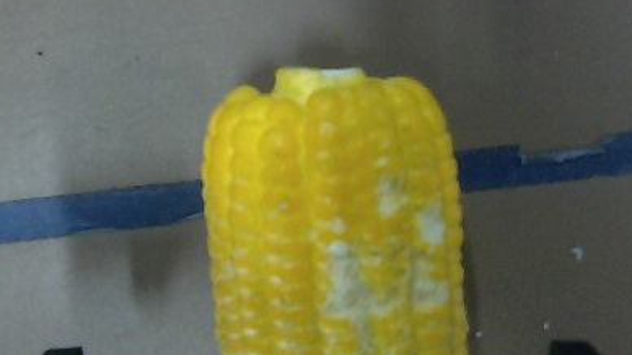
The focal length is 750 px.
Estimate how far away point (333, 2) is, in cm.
17.6
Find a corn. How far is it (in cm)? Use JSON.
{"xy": [333, 199], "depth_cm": 13.3}
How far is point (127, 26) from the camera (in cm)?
17.7
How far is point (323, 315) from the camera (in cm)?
13.4
